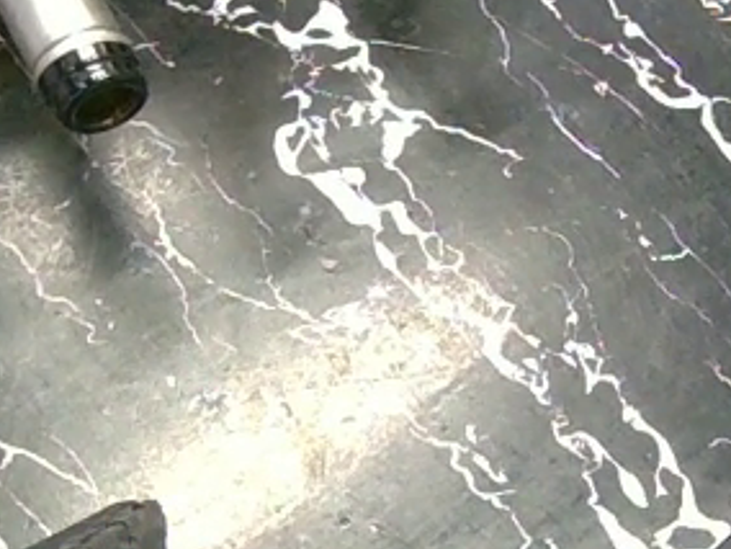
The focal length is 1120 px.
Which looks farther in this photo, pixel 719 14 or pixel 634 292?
pixel 719 14

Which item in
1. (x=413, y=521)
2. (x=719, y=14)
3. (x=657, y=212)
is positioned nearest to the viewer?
(x=413, y=521)

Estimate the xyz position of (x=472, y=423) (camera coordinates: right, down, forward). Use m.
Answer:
(0.038, 0.052, 0.385)

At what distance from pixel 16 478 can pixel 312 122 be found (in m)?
0.16

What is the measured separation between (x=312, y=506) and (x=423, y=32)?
190 mm

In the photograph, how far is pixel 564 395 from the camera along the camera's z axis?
1.288 ft

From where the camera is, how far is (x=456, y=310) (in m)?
0.40

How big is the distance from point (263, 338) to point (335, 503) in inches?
2.44

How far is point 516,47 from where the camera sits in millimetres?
447

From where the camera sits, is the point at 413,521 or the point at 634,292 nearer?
the point at 413,521

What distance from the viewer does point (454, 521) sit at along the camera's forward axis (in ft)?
1.22

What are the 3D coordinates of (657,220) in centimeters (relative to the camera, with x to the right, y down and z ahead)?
(11.3, -2.1, 42.5)

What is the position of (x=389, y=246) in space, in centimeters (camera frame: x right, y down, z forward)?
(1.0, -0.9, 40.7)

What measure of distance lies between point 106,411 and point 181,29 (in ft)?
0.48

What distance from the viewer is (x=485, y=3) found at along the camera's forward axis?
45.3 centimetres

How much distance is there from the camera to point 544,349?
1.309 ft

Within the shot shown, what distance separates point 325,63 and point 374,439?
0.15 m

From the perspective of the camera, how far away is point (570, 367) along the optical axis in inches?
15.63

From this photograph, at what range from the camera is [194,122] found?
0.42 m

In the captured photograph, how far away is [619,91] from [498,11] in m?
0.06

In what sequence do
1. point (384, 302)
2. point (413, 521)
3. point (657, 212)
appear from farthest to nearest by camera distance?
1. point (657, 212)
2. point (384, 302)
3. point (413, 521)

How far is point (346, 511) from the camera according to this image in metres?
0.37
